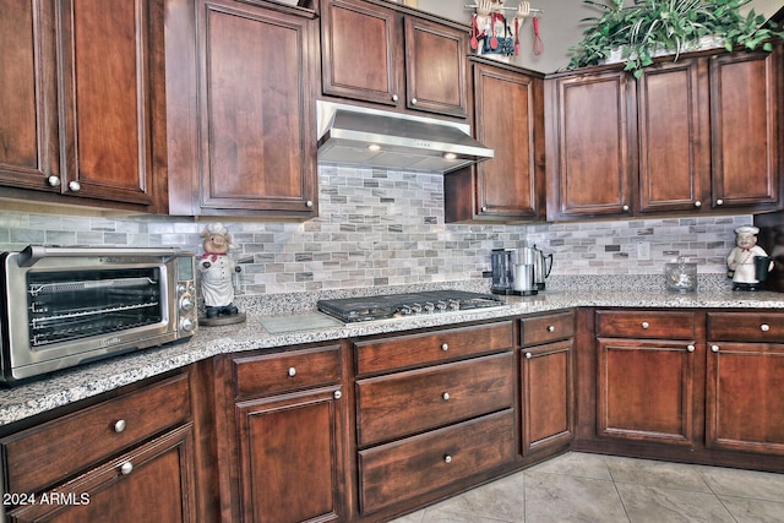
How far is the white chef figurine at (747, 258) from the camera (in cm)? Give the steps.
Endpoints: (750, 225), (750, 291)
Physical span: about 39.9 cm
Span in the image = 291 - 225 = 66 px
Focal length: about 400 px
Depth = focal length * physical span / span in the image = 400 * 39.9 / 66 = 241.8 cm
